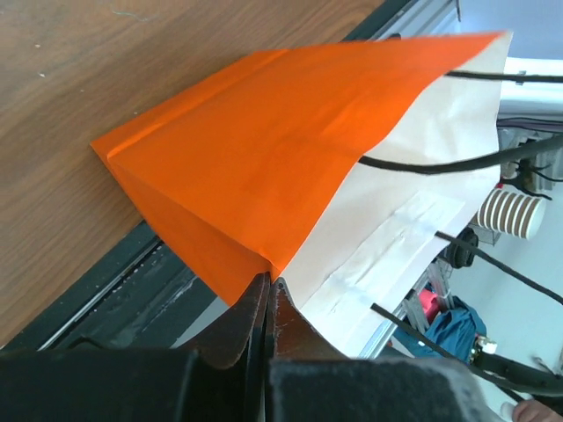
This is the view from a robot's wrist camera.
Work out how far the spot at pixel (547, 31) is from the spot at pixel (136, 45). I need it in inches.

I get 26.6 in.

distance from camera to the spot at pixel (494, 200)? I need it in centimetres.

About 69.1 cm from the camera.

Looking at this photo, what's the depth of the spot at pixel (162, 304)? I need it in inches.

It's 16.4 in away.

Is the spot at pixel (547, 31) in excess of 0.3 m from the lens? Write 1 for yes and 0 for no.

1

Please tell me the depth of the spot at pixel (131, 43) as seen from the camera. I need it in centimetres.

It's about 32.3 cm away.

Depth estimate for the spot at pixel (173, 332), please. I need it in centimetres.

Maybe 43.7 cm.

